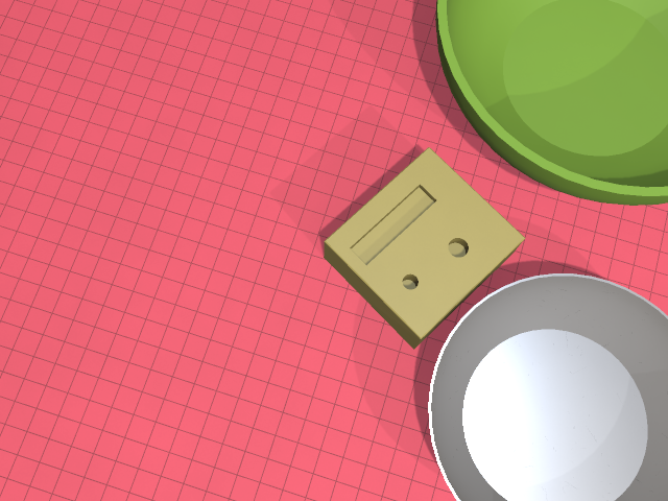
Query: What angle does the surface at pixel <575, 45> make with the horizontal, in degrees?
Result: 0
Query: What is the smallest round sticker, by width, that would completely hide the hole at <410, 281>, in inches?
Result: 0.3
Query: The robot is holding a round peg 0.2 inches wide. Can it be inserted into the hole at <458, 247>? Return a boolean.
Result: True
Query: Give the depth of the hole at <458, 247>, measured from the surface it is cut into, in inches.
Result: 0.3
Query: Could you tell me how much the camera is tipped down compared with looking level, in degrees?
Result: 74
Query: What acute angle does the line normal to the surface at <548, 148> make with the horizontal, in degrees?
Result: 58
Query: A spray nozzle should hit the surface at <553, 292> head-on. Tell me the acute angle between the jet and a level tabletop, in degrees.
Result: 31
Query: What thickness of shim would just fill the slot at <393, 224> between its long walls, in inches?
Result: 0.4
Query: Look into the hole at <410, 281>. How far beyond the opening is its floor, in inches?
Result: 0.4
